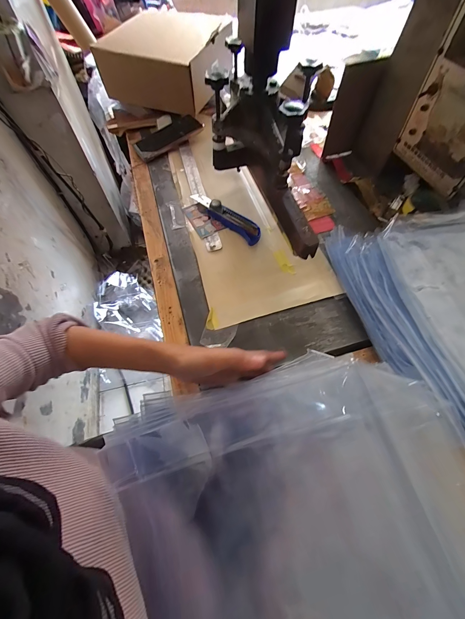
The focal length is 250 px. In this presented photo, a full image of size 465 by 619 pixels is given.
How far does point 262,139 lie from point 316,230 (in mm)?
185

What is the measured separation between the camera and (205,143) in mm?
601

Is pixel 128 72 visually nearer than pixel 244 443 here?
No

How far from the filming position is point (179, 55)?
71.7cm

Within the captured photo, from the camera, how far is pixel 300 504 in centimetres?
25.2

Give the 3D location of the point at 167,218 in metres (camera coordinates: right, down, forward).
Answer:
(-0.127, -0.179, 0.498)

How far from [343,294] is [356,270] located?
0.04 meters

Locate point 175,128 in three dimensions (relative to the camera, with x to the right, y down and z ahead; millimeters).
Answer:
(-138, -439, 617)

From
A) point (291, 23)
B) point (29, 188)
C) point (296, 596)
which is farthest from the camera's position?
point (29, 188)

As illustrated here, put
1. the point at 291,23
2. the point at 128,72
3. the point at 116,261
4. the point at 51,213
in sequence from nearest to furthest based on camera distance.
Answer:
the point at 291,23 < the point at 128,72 < the point at 51,213 < the point at 116,261

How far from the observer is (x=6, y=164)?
0.83 meters

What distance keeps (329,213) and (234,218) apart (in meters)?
0.19

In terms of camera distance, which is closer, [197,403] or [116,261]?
[197,403]

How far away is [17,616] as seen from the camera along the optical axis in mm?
103

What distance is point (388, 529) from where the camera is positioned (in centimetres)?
22.3

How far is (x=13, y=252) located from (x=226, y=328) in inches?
32.44

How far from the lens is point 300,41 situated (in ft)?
3.09

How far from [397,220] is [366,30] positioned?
1.02m

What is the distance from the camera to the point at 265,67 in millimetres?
343

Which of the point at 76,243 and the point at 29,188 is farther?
the point at 76,243

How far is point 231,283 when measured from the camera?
1.383 ft

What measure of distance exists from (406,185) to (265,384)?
0.52 metres

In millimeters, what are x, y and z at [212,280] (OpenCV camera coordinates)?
(-34, -48, 423)
